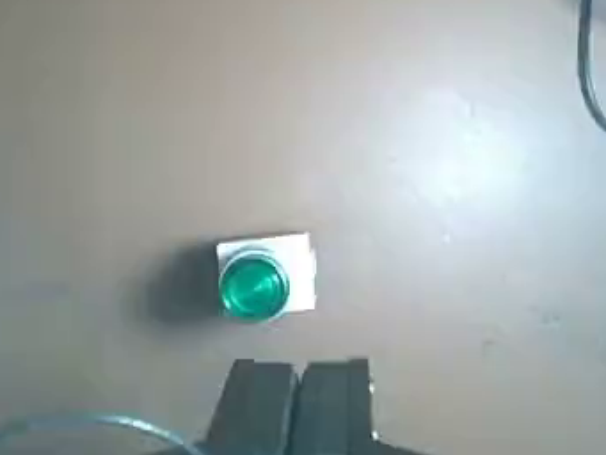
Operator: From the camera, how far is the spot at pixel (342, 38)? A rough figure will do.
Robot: 31 centimetres.
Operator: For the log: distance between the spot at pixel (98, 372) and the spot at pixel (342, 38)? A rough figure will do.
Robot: 19 centimetres.
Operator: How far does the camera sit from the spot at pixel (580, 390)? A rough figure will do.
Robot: 32 centimetres.
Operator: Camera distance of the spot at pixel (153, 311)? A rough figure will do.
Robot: 33 centimetres.
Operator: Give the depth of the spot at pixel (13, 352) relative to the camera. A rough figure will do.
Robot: 33 centimetres.
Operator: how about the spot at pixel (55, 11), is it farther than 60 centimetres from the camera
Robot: No.
